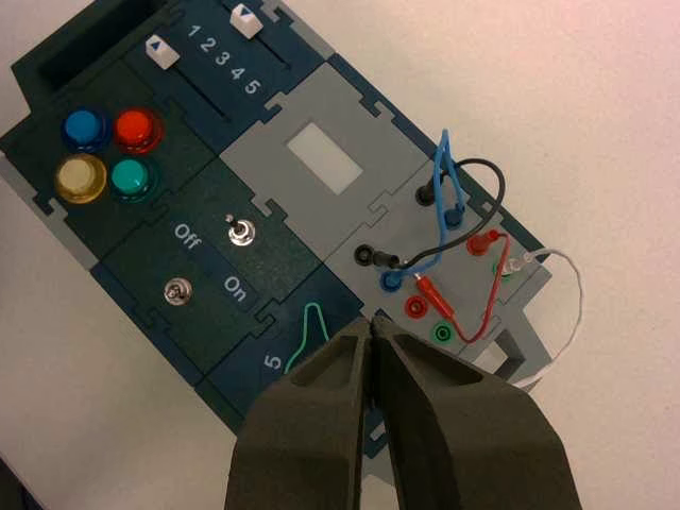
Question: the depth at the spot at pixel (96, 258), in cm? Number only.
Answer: 28.2

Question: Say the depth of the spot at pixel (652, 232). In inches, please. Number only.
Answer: 14.9

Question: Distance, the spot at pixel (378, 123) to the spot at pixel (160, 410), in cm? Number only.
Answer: 26.5

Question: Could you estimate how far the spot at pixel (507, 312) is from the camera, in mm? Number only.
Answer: 279

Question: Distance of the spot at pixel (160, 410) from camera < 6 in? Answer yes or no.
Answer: No

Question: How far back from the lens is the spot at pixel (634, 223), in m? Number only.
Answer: 0.379

